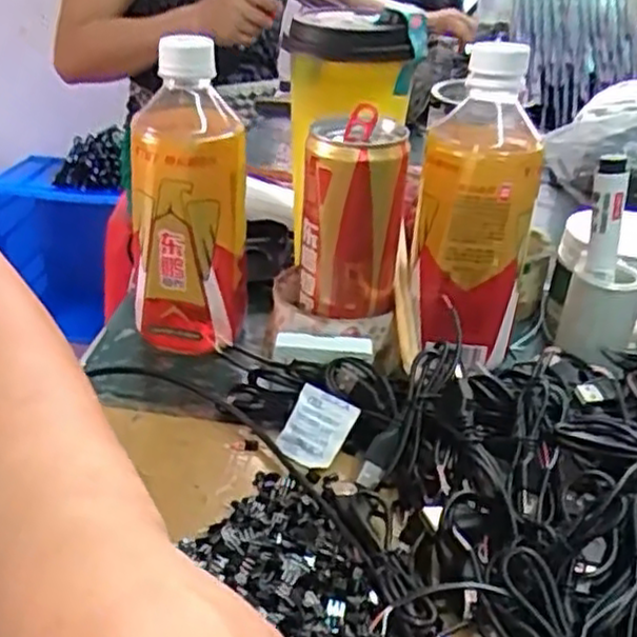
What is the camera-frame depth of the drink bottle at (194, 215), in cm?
46.3
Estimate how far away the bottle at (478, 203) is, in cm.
43.5
